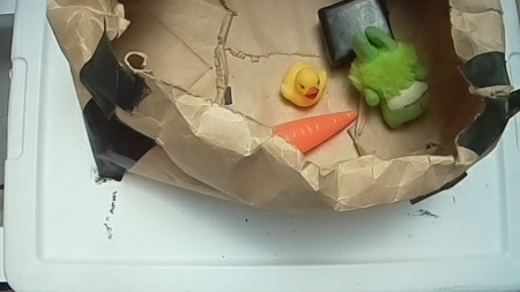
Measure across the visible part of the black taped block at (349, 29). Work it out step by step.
Real span ≈ 4.6 cm
Edge pixels: (324, 37), (386, 19)
Span in the image = sqrt((386 - 324)^2 + (37 - 19)^2) = 65 px
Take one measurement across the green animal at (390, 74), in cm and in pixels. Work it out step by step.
Real span ≈ 7.5 cm
Edge pixels: (358, 33), (421, 114)
Span in the image = sqrt((421 - 358)^2 + (114 - 33)^2) = 103 px
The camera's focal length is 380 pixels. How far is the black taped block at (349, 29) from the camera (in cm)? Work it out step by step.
Depth = focal length * real span / span in the image = 380 * 4.6 / 65 = 26.9 cm
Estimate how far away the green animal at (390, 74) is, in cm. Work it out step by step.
Depth = focal length * real span / span in the image = 380 * 7.5 / 103 = 27.7 cm
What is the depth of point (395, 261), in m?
0.284
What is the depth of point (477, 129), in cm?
19.7
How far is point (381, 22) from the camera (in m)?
0.272
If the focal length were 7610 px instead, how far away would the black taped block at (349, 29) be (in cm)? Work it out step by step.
Depth = focal length * real span / span in the image = 7610 * 4.6 / 65 = 538.6 cm
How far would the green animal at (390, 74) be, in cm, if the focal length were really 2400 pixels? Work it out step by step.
Depth = focal length * real span / span in the image = 2400 * 7.5 / 103 = 174.8 cm
